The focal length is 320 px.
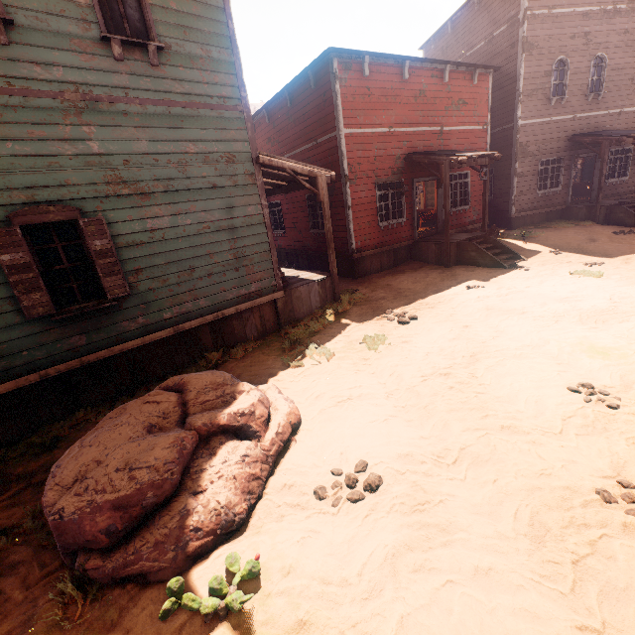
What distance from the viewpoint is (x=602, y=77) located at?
14625 millimetres

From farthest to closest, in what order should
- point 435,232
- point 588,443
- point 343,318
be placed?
point 435,232, point 343,318, point 588,443

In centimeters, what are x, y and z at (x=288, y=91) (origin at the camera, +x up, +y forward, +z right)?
(848, 1192, -110)

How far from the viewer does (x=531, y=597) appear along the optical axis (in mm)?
2229

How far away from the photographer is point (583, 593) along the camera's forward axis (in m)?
2.24

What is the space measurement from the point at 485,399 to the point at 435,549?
2.49 metres

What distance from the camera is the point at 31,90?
462 centimetres

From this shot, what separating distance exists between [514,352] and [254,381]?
185 inches

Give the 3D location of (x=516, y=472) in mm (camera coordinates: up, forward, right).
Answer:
(-1645, 3363, 2107)

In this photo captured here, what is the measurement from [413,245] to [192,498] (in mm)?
12048

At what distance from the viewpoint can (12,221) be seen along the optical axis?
15.4 ft

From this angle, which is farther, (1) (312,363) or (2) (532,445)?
(1) (312,363)

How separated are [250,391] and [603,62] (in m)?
21.3

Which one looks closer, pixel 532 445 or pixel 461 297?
pixel 532 445

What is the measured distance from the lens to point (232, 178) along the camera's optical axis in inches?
267

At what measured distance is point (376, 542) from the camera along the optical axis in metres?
2.81

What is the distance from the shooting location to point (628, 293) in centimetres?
713

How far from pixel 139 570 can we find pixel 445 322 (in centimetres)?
655

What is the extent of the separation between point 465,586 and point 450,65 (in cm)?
1555

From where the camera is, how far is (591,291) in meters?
7.57

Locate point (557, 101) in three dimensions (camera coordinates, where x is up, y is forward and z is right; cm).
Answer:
(987, 1452, 1096)

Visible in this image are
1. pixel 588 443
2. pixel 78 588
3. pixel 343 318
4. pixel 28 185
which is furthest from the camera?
pixel 343 318

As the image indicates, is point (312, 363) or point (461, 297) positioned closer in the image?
point (312, 363)
